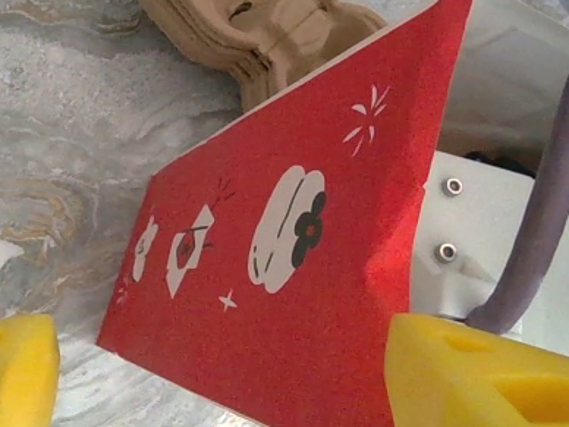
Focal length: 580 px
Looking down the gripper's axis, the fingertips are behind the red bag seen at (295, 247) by 5.6 cm.
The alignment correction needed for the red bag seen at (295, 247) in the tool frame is 2.0 cm right and 2.2 cm down.
